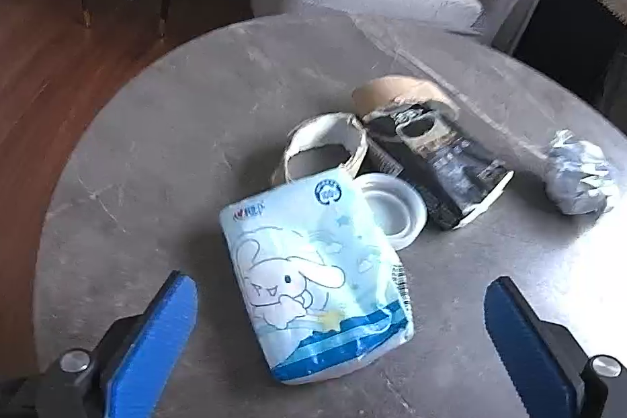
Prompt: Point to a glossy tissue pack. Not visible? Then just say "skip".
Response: (318, 283)

